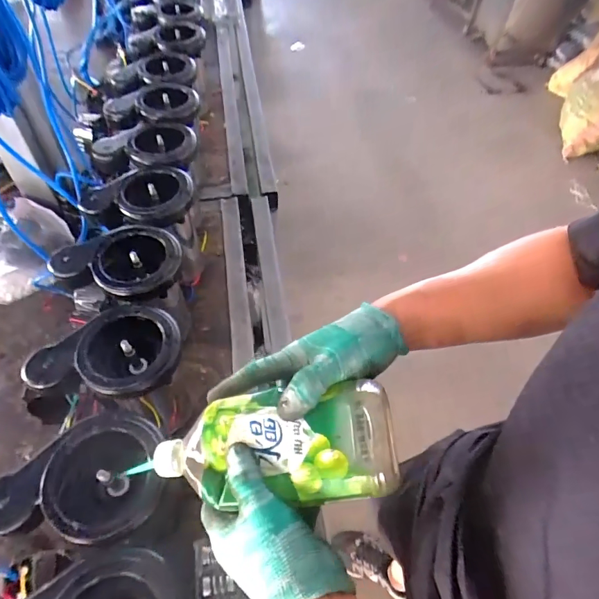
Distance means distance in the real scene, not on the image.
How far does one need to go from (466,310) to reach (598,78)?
7.304 feet

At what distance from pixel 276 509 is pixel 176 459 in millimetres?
124

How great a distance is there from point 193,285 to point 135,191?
19.2 centimetres

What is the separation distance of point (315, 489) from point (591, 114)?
2.38 meters

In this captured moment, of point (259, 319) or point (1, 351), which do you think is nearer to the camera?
point (1, 351)

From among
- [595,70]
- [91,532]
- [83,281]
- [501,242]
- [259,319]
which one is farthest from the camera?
[501,242]

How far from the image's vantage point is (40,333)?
69.5 centimetres

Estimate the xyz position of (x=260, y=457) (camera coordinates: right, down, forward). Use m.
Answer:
(-0.033, 0.132, 0.345)

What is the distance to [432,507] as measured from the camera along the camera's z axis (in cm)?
47.0

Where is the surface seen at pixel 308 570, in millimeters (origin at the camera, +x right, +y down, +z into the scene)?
(6, 188, 287)

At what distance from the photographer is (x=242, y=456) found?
0.34m

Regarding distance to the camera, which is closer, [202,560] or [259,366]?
[259,366]

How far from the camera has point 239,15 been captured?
135.7 cm

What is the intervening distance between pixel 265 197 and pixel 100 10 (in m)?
0.87

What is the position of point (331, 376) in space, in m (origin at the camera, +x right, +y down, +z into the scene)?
(0.026, 0.063, 0.339)

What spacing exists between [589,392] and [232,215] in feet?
2.40

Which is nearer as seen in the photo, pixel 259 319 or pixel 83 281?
pixel 83 281

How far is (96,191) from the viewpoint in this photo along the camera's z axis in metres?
0.63

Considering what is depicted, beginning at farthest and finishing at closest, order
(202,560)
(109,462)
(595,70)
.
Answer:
(595,70), (202,560), (109,462)

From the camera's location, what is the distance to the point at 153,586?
0.35 m

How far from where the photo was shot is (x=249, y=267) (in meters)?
0.99

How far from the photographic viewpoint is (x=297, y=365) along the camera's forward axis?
38.5cm

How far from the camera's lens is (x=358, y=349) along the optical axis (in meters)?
0.35
